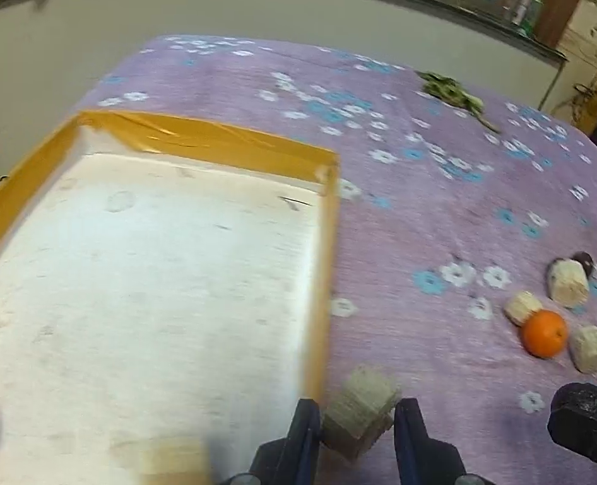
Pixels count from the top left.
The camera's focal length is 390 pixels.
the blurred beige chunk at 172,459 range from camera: 131 mm.
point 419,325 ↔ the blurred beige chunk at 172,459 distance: 172 mm.
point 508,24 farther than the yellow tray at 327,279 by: 925 mm.
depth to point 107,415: 164 mm.
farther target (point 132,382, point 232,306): Point 232,306.
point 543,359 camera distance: 230 mm.
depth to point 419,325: 238 mm.
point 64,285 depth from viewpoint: 212 mm.
